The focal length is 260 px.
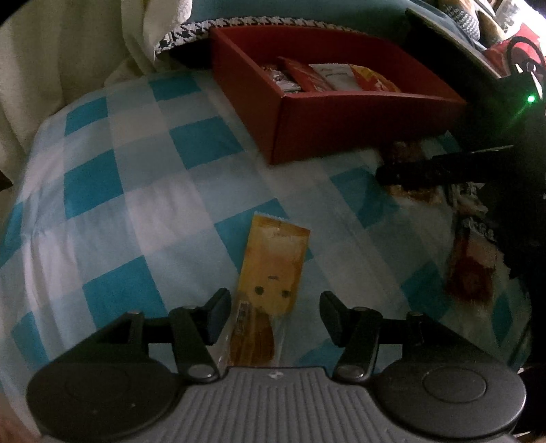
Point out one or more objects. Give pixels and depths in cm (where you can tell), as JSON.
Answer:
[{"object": "cream fabric", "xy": [68, 50]}, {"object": "yellow-orange snack bar", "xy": [273, 266], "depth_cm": 15.9}, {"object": "red cardboard box", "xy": [342, 125], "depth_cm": 19.5}]

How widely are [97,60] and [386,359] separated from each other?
432 millimetres

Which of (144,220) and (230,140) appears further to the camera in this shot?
(230,140)

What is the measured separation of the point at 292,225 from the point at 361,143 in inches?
4.96

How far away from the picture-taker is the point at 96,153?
0.187 meters

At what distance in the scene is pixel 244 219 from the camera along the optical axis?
18.6 cm

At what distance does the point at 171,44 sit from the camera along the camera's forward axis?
0.209 metres

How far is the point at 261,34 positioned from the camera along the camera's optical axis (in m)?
0.253

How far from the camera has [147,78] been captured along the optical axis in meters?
0.251

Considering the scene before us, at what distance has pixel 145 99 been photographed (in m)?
0.231

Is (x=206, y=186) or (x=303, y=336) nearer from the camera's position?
(x=303, y=336)

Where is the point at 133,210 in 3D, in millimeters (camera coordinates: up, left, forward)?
(9, 104, 171)

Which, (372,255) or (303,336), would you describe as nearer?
(303,336)

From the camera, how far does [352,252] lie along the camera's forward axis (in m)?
0.192

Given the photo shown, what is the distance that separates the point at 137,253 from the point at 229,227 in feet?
0.226

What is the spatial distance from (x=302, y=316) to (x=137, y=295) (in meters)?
0.111

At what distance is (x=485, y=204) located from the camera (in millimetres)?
239

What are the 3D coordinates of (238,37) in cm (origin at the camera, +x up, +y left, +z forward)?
(22.2, 4.1, 24.5)
